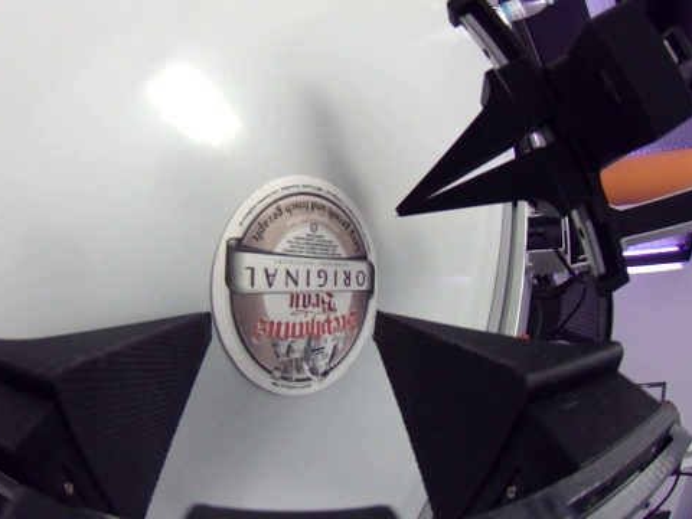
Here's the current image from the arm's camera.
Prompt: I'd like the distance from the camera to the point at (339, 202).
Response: Approx. 16.6 cm.

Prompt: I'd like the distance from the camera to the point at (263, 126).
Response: Approx. 13.0 cm.

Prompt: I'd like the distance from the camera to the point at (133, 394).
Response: Approx. 6.0 cm.

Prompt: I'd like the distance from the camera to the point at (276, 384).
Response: Approx. 13.4 cm.

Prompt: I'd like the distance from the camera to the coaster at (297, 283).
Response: Approx. 14.3 cm.

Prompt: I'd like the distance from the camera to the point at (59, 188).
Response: Approx. 7.0 cm.

